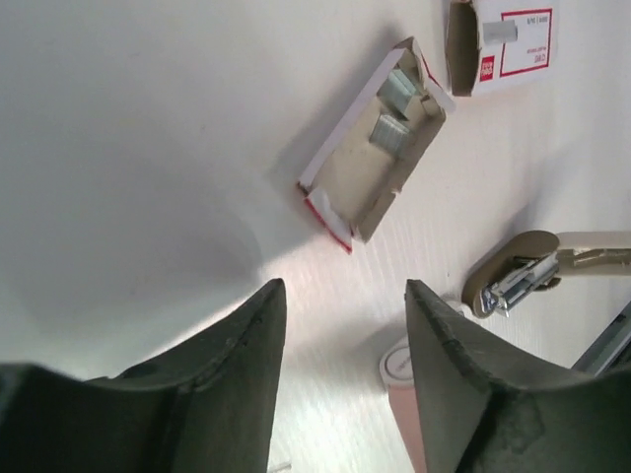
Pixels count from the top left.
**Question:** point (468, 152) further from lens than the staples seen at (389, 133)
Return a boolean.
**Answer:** true

